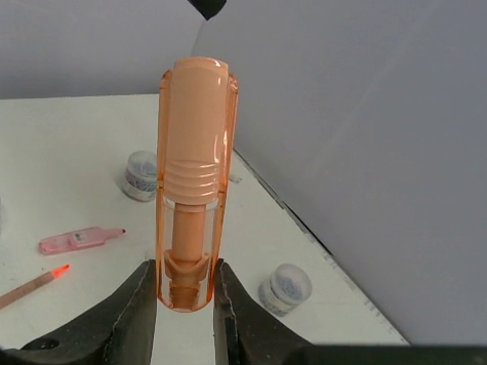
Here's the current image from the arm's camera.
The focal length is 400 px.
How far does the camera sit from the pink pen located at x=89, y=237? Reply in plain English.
It's 52.6 cm away.
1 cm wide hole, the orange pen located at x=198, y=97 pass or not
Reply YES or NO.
NO
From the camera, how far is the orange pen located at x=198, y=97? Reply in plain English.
Around 12.7 cm.
